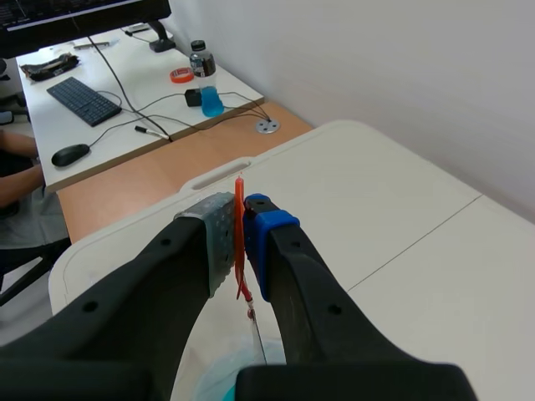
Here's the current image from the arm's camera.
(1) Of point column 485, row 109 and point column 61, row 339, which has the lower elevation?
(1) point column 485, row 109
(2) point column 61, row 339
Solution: (1) point column 485, row 109
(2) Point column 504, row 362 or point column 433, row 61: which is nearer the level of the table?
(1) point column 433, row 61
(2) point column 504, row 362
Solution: (2) point column 504, row 362
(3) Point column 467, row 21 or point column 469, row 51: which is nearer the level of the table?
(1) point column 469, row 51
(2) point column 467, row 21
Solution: (1) point column 469, row 51
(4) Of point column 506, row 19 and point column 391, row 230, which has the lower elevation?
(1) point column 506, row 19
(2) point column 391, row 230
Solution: (2) point column 391, row 230
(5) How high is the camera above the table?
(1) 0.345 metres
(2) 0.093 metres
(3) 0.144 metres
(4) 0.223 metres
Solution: (1) 0.345 metres
